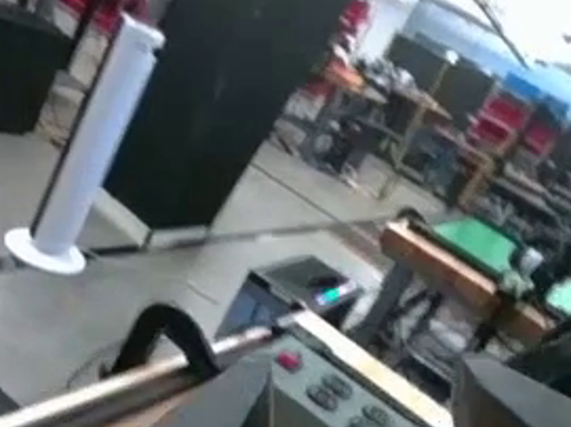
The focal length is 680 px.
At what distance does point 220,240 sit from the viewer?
358.0 centimetres

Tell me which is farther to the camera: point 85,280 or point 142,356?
point 85,280

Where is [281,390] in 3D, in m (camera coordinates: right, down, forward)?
(-0.004, 0.164, 0.624)

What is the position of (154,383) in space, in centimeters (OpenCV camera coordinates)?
(-11.3, 14.8, 58.6)

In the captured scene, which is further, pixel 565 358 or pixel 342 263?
pixel 342 263

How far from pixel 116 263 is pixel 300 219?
1964mm

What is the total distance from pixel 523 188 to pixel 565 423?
10.501 feet

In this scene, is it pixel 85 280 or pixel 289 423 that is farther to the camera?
pixel 85 280

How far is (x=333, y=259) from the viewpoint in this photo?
13.460 ft

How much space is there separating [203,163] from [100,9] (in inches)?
65.20

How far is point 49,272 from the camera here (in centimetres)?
249.5

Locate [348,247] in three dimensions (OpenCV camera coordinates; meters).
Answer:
(0.421, 0.228, 4.519)

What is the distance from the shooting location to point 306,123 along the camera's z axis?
613.3 cm

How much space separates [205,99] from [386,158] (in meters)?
3.010

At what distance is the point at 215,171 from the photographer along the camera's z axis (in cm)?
334.8

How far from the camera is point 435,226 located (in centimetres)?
197.0

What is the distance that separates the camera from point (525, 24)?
17.127 ft

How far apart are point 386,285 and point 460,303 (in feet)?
0.754

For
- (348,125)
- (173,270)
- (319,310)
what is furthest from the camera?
(348,125)

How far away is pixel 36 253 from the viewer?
2553 mm

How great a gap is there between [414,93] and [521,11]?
3.274ft

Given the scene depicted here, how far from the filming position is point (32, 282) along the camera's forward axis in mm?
2381

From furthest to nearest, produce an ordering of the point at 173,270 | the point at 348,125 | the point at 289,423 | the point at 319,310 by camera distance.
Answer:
the point at 348,125, the point at 173,270, the point at 319,310, the point at 289,423
